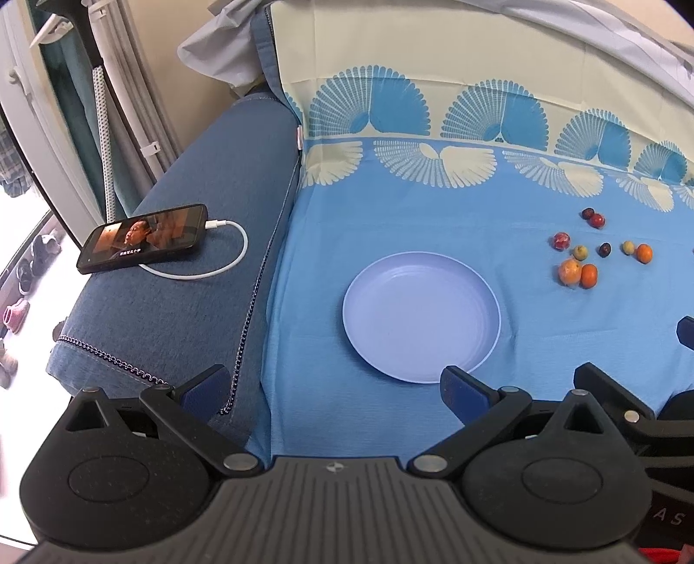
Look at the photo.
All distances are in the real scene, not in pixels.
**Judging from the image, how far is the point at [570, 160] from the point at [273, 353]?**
Between the point at [570, 160] and the point at [273, 353], the distance is 81.4 centimeters.

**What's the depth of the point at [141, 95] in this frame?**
From the lens, the point at [141, 95] is about 69.2 centimeters away.

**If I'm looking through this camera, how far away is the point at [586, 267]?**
From the viewpoint of this photo, the point at [586, 267] is 39.8 centimeters away.

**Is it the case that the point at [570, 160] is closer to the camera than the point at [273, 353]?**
Nope

